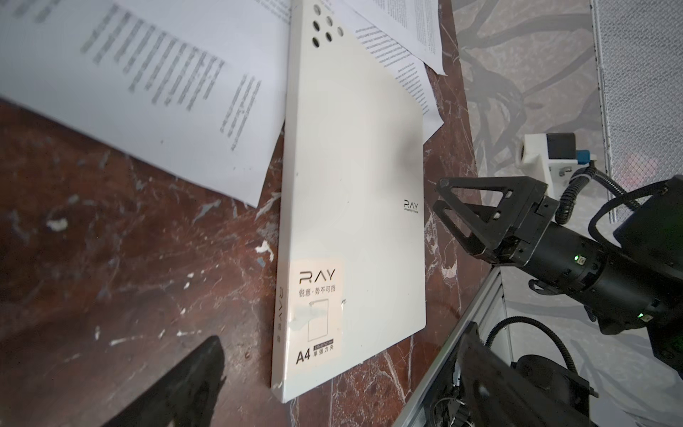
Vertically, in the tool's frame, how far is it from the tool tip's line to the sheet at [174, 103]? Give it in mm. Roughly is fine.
78 millimetres up.
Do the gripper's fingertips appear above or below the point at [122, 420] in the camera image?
Above.
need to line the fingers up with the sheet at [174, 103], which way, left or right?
Left.
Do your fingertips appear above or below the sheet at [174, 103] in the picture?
Below.
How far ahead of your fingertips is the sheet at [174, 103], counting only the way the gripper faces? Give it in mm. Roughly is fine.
103 millimetres.
